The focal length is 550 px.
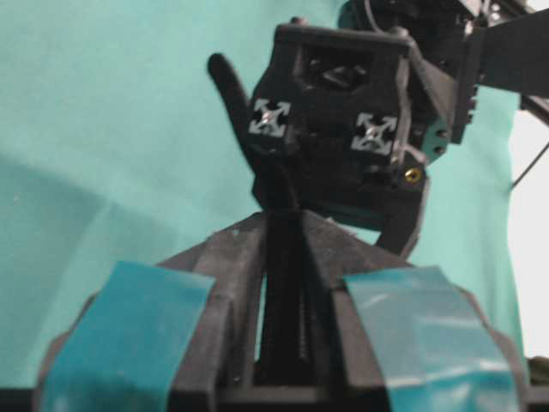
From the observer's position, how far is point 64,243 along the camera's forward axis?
0.29 m

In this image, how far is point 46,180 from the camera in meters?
0.30

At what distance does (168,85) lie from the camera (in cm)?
37.8

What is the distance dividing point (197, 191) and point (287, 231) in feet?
0.68

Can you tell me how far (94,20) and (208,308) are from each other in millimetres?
339

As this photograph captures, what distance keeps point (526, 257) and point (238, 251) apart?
47.5cm

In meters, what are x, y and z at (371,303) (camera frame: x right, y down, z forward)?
(0.016, 0.015, 0.082)

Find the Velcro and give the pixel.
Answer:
[229, 90]

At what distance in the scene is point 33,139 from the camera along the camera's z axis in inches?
12.18

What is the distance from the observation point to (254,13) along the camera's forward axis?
46.0 centimetres

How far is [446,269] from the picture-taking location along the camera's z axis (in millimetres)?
444

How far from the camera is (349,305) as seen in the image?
84mm

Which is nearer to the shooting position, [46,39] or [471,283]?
[46,39]

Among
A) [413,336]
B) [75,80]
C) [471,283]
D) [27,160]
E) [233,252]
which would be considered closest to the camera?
[413,336]

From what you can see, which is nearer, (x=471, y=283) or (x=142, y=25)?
(x=142, y=25)

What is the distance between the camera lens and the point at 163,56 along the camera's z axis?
0.39 meters

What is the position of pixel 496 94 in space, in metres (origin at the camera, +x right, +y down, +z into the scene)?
(0.260, -0.121, 0.613)

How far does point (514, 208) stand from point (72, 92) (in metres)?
0.42
